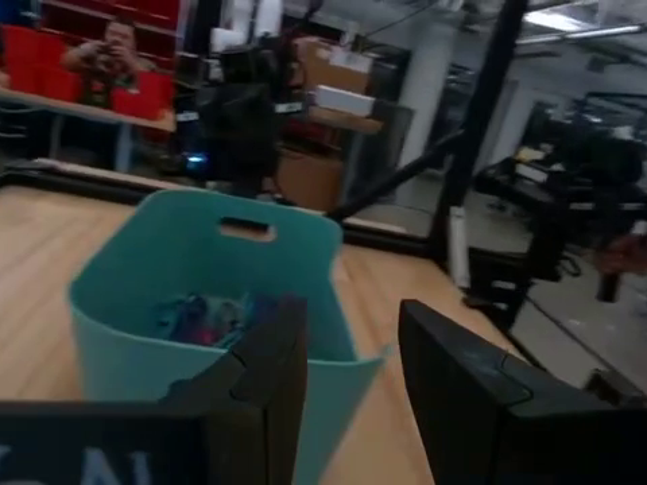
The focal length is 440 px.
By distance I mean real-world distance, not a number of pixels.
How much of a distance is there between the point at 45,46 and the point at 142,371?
7.636 ft

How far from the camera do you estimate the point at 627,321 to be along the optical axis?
129.57 inches

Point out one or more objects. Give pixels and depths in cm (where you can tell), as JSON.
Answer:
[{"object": "cables", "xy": [204, 321]}, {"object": "person", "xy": [104, 61], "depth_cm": 207.4}]

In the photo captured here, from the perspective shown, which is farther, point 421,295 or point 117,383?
point 421,295

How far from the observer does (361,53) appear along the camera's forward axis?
249.6 centimetres

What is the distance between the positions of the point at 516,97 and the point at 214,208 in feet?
16.566

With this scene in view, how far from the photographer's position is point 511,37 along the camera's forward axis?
2.315 ft

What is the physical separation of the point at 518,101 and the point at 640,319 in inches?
100.22

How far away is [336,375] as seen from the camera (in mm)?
231

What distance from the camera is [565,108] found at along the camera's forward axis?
468.5 centimetres

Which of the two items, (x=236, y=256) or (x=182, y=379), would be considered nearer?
(x=182, y=379)

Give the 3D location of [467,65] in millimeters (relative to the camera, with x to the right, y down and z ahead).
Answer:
(1478, -1828, 4504)

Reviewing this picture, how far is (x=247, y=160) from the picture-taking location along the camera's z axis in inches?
28.28

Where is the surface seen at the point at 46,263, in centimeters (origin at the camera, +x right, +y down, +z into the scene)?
(-30.9, 2.3, 48.0)

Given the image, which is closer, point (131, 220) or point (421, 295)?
point (131, 220)

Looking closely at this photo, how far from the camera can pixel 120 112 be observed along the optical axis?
2050mm

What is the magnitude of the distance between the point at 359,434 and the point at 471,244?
1.961 ft

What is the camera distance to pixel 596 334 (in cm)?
293.7
